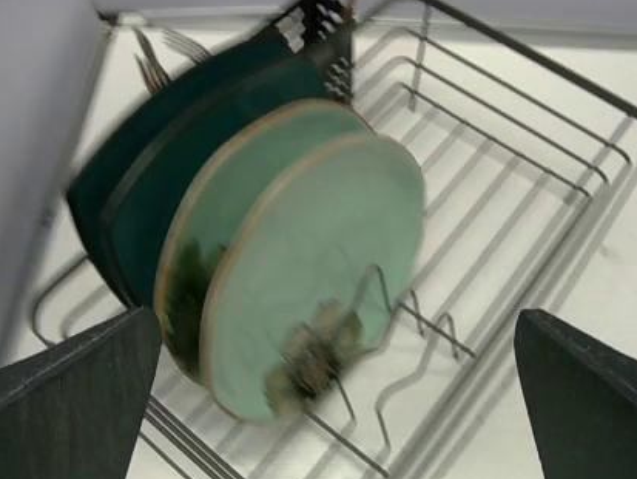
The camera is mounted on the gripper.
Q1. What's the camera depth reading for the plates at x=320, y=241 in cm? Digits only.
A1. 35.8

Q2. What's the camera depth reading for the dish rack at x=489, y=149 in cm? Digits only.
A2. 56.0

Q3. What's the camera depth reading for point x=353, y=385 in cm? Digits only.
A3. 44.9

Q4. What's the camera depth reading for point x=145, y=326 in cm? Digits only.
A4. 14.5

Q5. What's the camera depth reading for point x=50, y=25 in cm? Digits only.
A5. 58.5

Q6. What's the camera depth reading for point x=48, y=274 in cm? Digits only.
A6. 50.8

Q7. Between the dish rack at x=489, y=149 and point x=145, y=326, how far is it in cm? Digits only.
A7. 47.4

